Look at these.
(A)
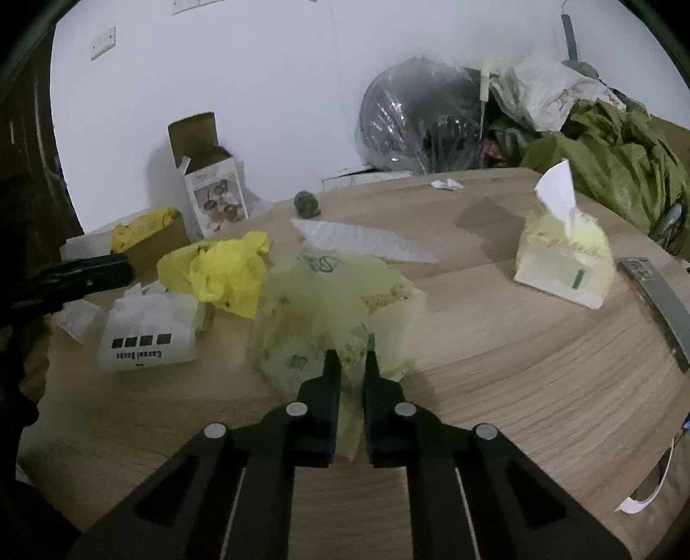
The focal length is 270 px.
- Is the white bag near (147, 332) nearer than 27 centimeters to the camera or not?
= Yes.
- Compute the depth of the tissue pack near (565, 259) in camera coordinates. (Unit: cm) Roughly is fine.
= 16
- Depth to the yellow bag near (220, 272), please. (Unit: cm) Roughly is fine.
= 20
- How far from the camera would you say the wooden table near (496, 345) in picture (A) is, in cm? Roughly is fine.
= 16
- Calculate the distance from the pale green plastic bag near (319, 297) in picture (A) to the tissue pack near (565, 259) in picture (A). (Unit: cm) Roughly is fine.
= 19
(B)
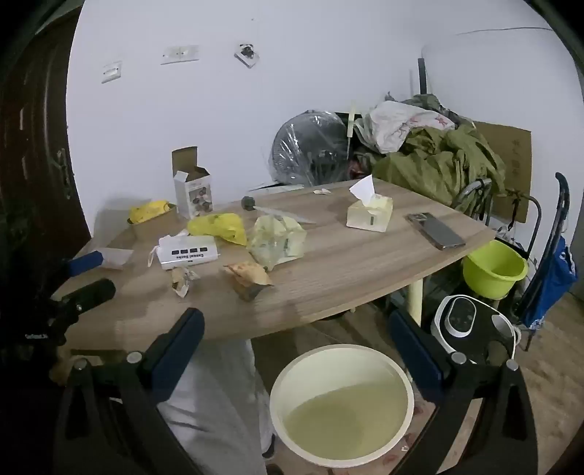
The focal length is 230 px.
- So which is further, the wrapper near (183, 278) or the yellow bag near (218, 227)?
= yellow bag
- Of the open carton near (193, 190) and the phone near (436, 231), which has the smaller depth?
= phone
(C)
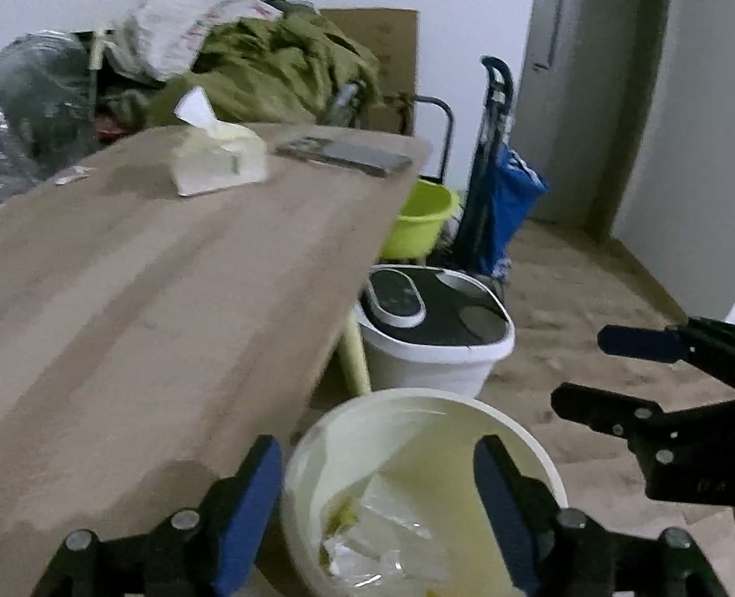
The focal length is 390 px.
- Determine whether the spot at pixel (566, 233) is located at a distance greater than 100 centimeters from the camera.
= Yes.
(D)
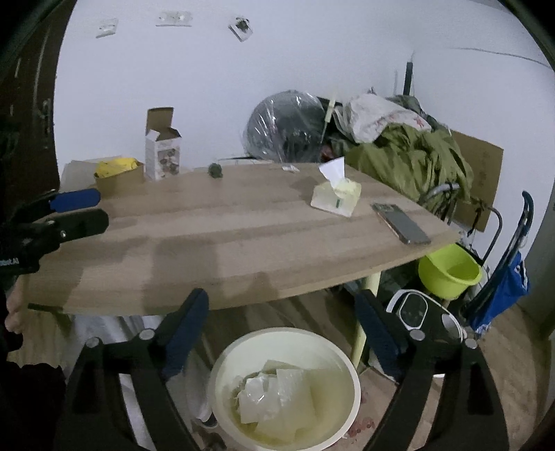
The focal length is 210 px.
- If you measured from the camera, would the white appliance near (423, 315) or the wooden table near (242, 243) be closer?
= wooden table
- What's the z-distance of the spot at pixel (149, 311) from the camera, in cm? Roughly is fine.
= 20
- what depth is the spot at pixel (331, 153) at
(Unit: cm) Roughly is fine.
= 101
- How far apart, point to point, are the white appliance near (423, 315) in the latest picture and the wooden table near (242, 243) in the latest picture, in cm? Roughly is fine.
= 74
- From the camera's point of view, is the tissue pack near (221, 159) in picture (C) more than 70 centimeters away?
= No.
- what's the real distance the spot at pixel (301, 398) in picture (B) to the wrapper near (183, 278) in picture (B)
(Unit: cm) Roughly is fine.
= 33
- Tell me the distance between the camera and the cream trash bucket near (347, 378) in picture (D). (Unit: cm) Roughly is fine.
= 28
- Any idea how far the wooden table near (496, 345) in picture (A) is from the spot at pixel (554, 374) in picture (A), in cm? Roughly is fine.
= 5
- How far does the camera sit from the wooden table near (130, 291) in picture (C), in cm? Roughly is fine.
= 23
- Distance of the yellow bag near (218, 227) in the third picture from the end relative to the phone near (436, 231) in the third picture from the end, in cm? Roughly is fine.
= 46
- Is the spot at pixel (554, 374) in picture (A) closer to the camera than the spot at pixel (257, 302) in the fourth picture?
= Yes.
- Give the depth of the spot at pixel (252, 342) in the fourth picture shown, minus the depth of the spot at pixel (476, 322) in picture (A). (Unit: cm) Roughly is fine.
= 14
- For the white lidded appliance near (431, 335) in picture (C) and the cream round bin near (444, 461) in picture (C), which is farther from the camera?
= white lidded appliance
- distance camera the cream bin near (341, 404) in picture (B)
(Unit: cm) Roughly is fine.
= 37
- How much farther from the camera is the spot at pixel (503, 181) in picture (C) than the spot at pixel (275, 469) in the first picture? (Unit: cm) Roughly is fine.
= 113
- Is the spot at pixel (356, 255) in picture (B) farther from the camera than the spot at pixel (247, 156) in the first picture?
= No.
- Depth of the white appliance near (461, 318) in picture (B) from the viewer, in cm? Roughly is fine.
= 61
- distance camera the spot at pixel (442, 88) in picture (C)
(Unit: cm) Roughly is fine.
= 174
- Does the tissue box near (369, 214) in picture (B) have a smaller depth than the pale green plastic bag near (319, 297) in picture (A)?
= No.
